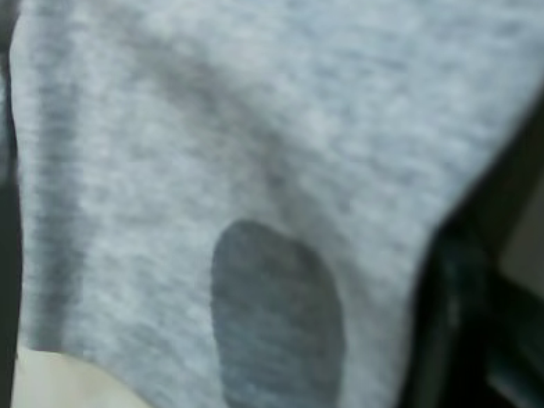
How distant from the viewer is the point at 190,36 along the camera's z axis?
0.120 meters

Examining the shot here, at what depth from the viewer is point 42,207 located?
0.511 ft

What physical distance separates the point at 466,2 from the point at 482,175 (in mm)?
19

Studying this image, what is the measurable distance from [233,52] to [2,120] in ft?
0.236

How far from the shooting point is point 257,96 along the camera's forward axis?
0.113m

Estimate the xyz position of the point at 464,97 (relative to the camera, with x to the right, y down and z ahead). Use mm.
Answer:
(21, -12, 93)

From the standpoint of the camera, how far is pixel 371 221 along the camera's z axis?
0.331ft

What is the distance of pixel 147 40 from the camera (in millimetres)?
128

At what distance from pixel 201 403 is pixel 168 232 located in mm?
31

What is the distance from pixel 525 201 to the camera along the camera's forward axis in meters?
0.091

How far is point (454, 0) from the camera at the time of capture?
94mm

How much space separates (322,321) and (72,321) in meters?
0.068

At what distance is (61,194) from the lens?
5.96 inches

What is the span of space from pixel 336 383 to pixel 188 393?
0.119 ft

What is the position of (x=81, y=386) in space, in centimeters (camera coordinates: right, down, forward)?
(-4.2, 4.0, 16.2)

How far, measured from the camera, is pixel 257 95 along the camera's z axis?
0.113 meters

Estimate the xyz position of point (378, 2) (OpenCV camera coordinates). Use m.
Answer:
(0.012, -0.024, 0.100)
